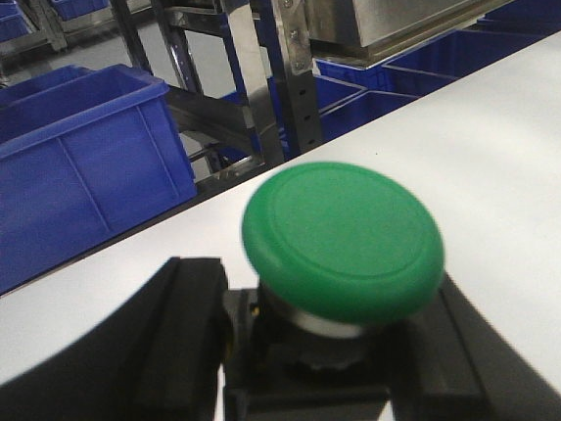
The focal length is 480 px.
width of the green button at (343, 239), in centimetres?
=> 3.7 centimetres or so.
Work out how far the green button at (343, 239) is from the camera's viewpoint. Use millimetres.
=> Close to 87 millimetres.
